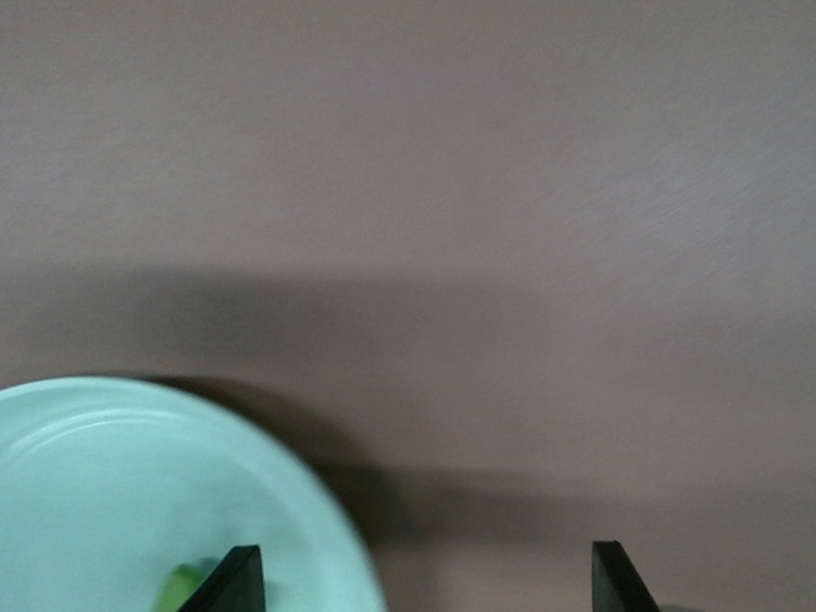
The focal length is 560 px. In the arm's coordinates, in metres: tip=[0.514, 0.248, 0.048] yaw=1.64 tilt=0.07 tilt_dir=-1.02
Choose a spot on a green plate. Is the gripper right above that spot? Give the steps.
Green plate: pixel (117, 491)
Spot straight below the gripper: (443, 482)
Offset right in the picture: about -0.125 m
Offset up in the picture: about -0.001 m
Picture right, in the arm's axes = (cos(yaw), sin(yaw)) = (cos(1.64), sin(1.64)) = (-0.069, 0.998)
Picture up, in the arm's axes = (-sin(yaw), cos(yaw)) = (-0.998, -0.069)
Move = offset right * picture right + offset up * picture up = -0.125 * (-0.069, 0.998) + (-0.001) * (-0.998, -0.069) = (0.010, -0.125) m
Target = tip + move = (0.514, 0.248) + (0.010, -0.125) = (0.524, 0.123) m
Length of the move = sqrt(0.010^2 + (-0.125)^2) = 0.125 m
Lined up (within 0.02 m)? 0.125 >= 0.02, so no
